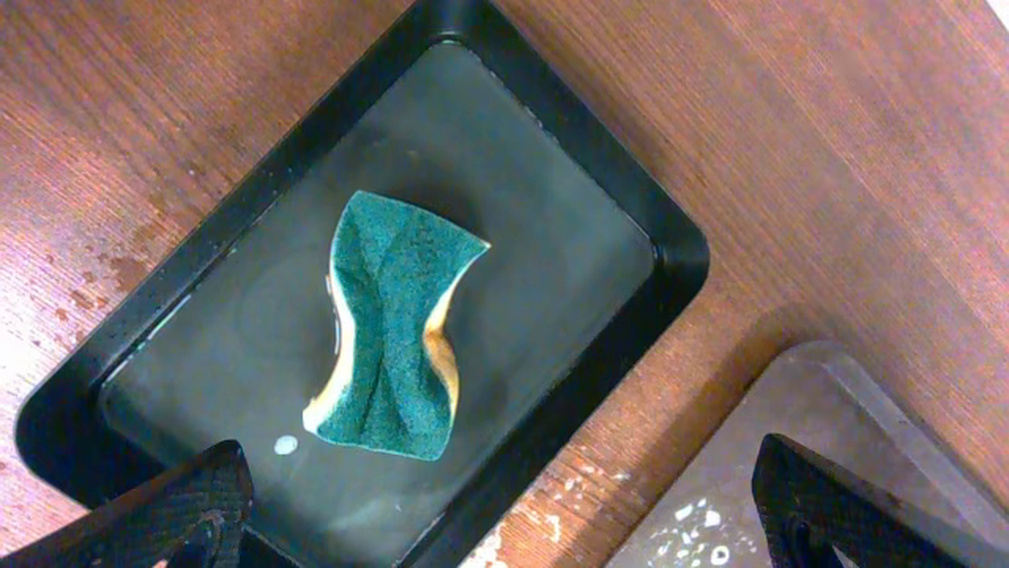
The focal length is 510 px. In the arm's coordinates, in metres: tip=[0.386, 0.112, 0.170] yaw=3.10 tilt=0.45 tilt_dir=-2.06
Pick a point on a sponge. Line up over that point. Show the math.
Sponge: at (404, 253)
Going straight down, the gripper lands at: (438, 341)
Offset right in the image ~ -0.016 m
Offset up in the image ~ 0.041 m
Image right, in the arm's axes = (cos(yaw), sin(yaw)) = (cos(3.10), sin(3.10)) = (-0.999, 0.042)
Image up, in the arm's axes = (-sin(yaw), cos(yaw)) = (-0.042, -0.999)
Move = offset right * image right + offset up * image up = -0.016 * (-0.999, 0.042) + 0.041 * (-0.042, -0.999) = (0.014, -0.042) m
New position = tip + move = (0.386, 0.112) + (0.014, -0.042) = (0.400, 0.070) m
Distance to move = sqrt(0.014**2 + (-0.042)**2) = 0.044 m
Lined up before the move (within 0.02 m)? 0.044 >= 0.02, so no
